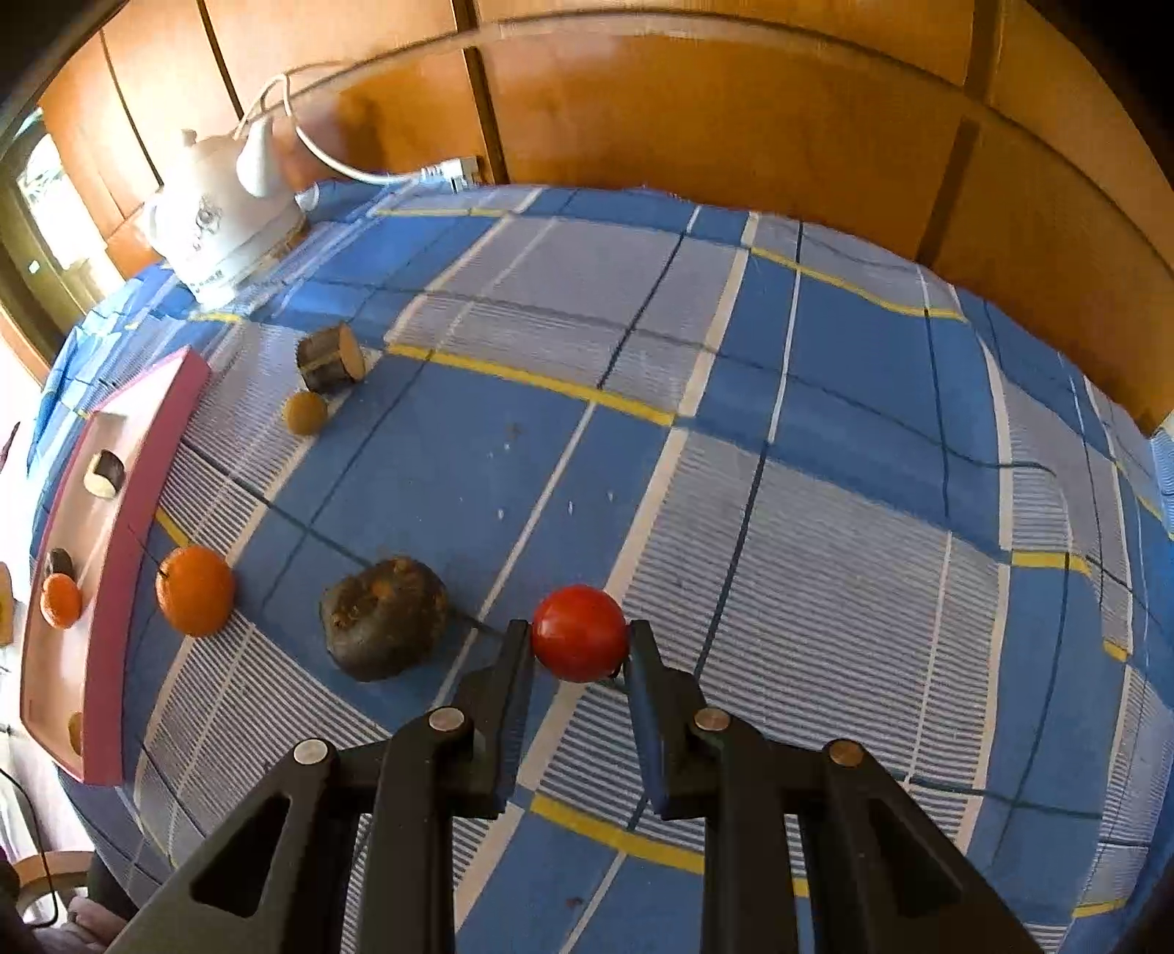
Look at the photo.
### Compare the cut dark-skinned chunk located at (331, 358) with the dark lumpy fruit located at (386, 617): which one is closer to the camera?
dark lumpy fruit

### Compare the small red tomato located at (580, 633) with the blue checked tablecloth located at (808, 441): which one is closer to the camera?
small red tomato

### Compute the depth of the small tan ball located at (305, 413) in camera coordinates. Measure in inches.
7.6

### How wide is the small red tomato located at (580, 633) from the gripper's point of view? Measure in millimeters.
25

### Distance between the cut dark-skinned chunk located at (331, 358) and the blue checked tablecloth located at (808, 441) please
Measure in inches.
9.0

